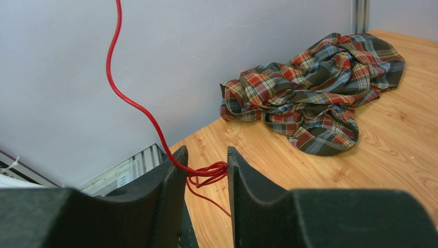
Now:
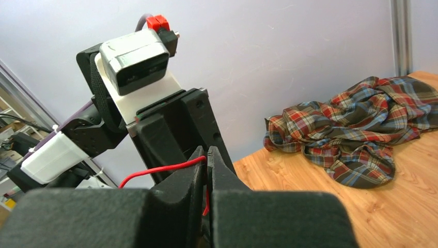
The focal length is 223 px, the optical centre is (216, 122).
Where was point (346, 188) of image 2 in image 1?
[310, 157]
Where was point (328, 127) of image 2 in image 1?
[290, 91]
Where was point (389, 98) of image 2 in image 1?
[351, 57]
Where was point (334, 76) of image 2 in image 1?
[294, 34]
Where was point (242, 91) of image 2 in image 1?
[192, 52]
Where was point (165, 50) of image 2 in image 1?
moved
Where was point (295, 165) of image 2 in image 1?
[255, 135]
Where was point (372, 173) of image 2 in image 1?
[337, 139]
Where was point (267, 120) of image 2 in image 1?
[223, 86]
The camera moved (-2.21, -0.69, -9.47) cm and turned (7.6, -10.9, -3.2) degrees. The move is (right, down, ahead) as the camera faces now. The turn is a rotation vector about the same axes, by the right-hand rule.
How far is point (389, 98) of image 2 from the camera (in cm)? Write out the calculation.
Match in image 1: (351, 57)
Lens distortion: small
Without the rotation = (351, 57) rotated by (-7.6, 10.9, 3.2) degrees = (415, 91)
Parallax in x = 415 - 389 = 26 px
Pixels from centre = 415 - 216 = 199 px
Depth = (focal length × move right - pixels from centre × move ahead) / parallax = (223 × (-2.21) - 199 × (-9.47)) / 26 = (-492.83 - (-1884.53)) / 26 = 1391.7 / 26 = 53.5 cm
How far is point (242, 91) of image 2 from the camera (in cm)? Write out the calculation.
Match in image 1: (192, 52)
Lens distortion: small
Without the rotation = (192, 52) rotated by (-7.6, 10.9, 3.2) degrees = (238, 83)
Parallax in y = 83 - 91 = -8 px, too small to triangulate
Depth ≈ 67.4 cm
